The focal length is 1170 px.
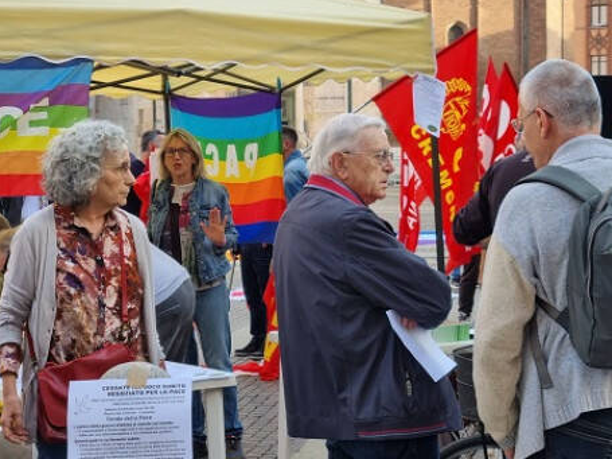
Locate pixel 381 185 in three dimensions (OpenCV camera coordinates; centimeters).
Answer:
(26, -15, 395)

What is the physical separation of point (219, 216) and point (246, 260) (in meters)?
3.34

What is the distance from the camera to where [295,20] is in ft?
19.2

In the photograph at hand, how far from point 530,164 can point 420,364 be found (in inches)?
122

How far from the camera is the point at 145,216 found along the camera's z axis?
721cm

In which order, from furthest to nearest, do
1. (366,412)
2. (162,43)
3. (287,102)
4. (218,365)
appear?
(287,102) → (218,365) → (162,43) → (366,412)

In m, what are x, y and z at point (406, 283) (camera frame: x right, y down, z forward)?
(0.31, 0.17, 3.63)

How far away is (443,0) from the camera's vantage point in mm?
45776

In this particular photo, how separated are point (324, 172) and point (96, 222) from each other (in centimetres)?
84

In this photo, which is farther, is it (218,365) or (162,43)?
(218,365)

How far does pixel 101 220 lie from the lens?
4145mm

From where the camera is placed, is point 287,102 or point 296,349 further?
point 287,102

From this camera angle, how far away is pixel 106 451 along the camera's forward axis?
3847 mm

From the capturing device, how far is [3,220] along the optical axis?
26.4 feet

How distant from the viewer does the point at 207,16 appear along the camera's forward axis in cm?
570

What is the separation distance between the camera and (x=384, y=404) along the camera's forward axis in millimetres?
3654

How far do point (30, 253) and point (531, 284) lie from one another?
1.82 metres

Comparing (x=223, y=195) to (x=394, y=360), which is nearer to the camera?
(x=394, y=360)

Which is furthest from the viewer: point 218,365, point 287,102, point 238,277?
point 287,102

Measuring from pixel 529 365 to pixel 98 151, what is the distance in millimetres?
1795

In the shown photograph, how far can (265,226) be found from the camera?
26.1 ft

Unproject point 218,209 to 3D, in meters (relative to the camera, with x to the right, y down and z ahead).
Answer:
(-0.51, -0.12, 6.78)

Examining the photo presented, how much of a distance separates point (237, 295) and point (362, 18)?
29.8ft
